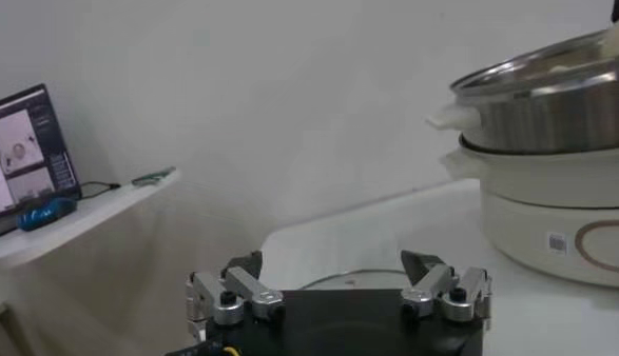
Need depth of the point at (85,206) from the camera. approximately 0.565 m
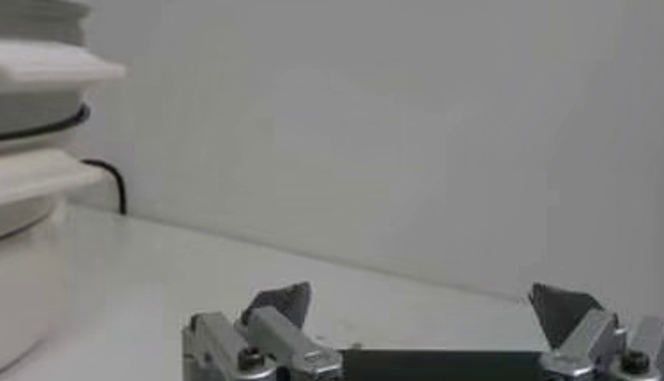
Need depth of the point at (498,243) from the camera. approximately 0.552 m
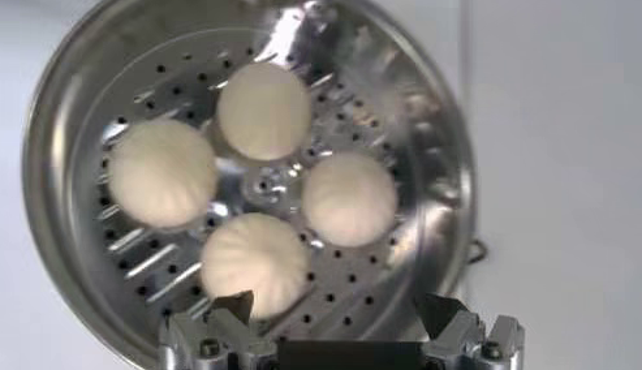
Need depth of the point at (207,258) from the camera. approximately 0.291 m
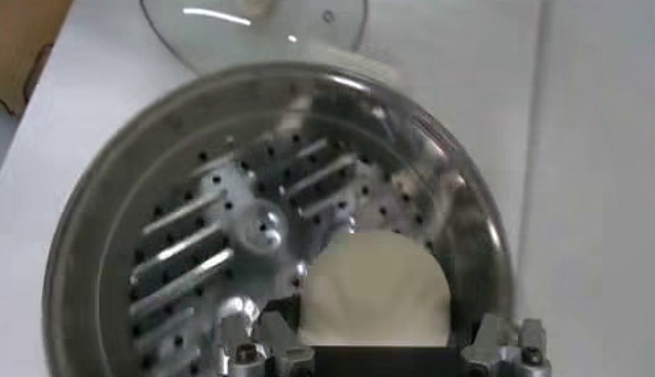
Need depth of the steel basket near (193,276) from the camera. approximately 0.332 m
